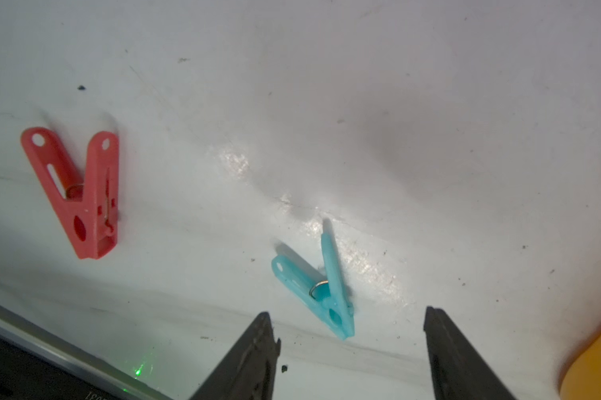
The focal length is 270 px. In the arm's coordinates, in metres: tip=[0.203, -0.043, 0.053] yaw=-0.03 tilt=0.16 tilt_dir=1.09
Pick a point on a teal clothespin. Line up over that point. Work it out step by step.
Teal clothespin: at (324, 296)
Going straight down, the gripper lands at: (334, 247)
Gap right in the image ~ -0.005 m
Gap up in the image ~ -0.025 m
Image right, in the arm's axes = (cos(yaw), sin(yaw)) = (cos(-0.03), sin(-0.03)) = (1.000, -0.030)
Image up, in the arm's axes = (-sin(yaw), cos(yaw)) = (0.030, 1.000)
Move = gap right * image right + gap up * image up = -0.005 * (1.000, -0.030) + (-0.025) * (0.030, 1.000) = (-0.006, -0.025) m
Target = tip + move = (0.203, -0.043) + (-0.006, -0.025) = (0.197, -0.068) m
Length of the move = sqrt((-0.006)**2 + (-0.025)**2) = 0.026 m
Already lined up (within 0.02 m)? 0.026 >= 0.02, so no
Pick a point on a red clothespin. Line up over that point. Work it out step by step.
Red clothespin: at (86, 209)
Going straight down, the gripper lands at: (334, 247)
Gap right in the image ~ -0.106 m
Gap up in the image ~ 0.027 m
Image right, in the arm's axes = (cos(yaw), sin(yaw)) = (cos(-0.03), sin(-0.03)) = (1.000, -0.030)
Image up, in the arm's axes = (-sin(yaw), cos(yaw)) = (0.030, 1.000)
Move = gap right * image right + gap up * image up = -0.106 * (1.000, -0.030) + 0.027 * (0.030, 1.000) = (-0.105, 0.030) m
Target = tip + move = (0.203, -0.043) + (-0.105, 0.030) = (0.098, -0.013) m
Length of the move = sqrt((-0.105)**2 + 0.030**2) = 0.109 m
Already lined up (within 0.02 m)? 0.109 >= 0.02, so no
